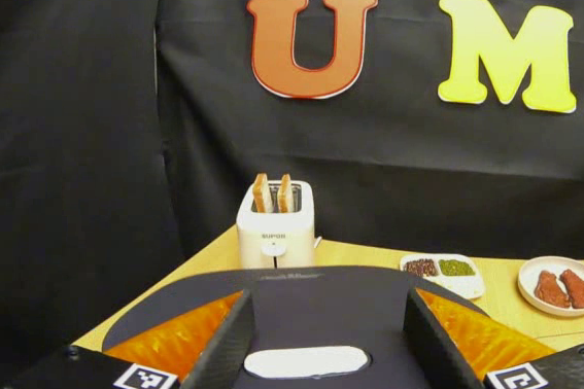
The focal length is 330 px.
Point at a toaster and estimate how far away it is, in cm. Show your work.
Pixel: (276, 224)
Edge pixels: (237, 227), (314, 223)
Apparent size = √((314 − 237)² + (227 − 223)²) = 77 px
Physical size ≈ 11.5 cm
Depth = focal length × physical size ÷ apparent size = 330 × 11.5 ÷ 77 = 49.3 cm
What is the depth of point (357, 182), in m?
0.735
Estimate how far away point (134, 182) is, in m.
0.730
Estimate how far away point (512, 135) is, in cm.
65.0
